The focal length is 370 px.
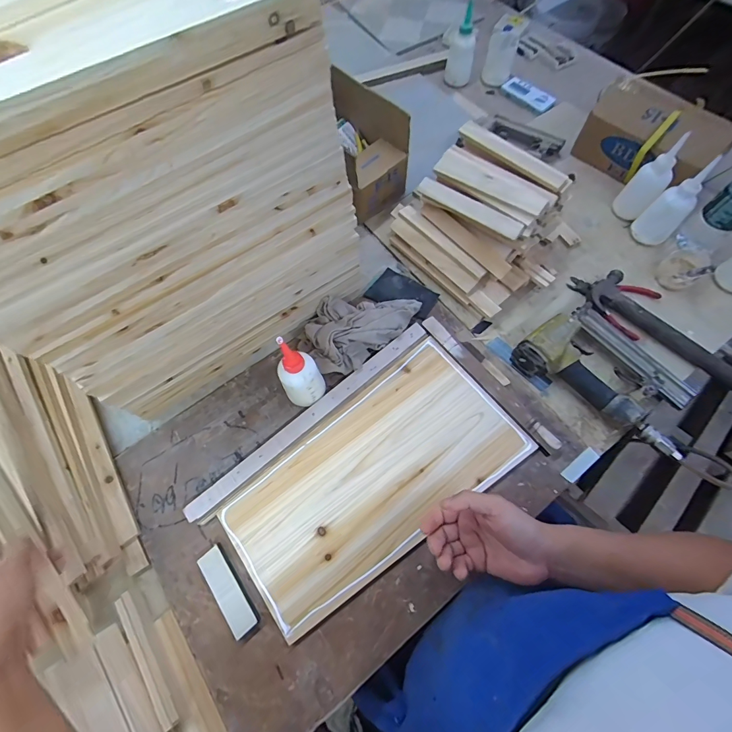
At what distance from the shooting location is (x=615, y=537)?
15.52 inches

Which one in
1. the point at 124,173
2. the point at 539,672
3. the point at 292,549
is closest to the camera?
the point at 539,672

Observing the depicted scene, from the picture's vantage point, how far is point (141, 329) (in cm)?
46.2

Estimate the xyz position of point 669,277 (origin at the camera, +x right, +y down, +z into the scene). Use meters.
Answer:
(0.532, -0.155, 0.644)

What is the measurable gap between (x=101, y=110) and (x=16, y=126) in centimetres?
5.6

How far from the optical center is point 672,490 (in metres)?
1.033

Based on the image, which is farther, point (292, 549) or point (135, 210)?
point (292, 549)

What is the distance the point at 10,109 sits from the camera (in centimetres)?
24.8

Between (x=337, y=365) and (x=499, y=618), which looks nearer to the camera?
(x=499, y=618)

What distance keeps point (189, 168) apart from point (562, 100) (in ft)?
2.971

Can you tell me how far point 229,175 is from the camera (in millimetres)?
392

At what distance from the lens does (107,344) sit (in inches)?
17.63

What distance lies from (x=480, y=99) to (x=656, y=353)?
2.364 feet

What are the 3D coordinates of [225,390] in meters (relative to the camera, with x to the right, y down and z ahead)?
(-0.233, 0.041, 0.609)

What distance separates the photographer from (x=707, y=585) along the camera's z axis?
365mm

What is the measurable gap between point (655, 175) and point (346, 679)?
90.9cm

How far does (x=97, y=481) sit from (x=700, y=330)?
3.252ft

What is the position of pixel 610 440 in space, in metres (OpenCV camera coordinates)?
(0.371, 0.112, 0.556)

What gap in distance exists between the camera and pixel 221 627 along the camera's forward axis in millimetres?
474

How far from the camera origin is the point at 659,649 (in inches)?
9.72

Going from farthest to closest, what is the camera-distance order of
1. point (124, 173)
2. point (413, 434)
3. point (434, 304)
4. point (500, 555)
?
point (434, 304) > point (413, 434) > point (500, 555) > point (124, 173)

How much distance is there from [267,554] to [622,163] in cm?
94.0

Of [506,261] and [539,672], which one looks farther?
[506,261]
